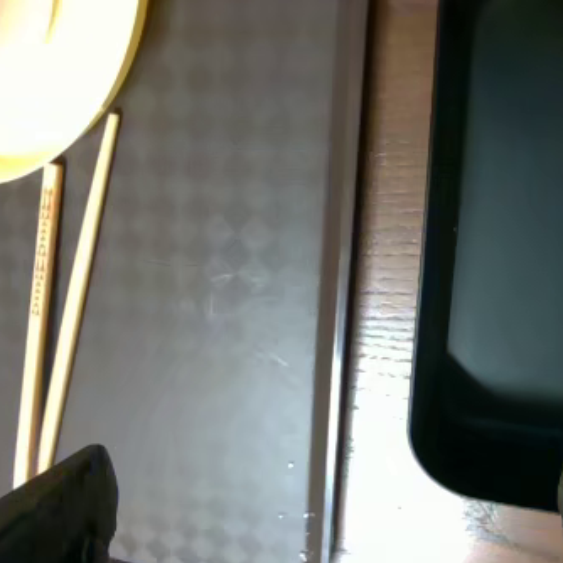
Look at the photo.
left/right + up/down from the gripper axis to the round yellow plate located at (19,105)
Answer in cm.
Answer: 13.7 centimetres left / 4.6 centimetres up.
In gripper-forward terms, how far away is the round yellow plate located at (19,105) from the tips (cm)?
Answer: 17.8 centimetres.
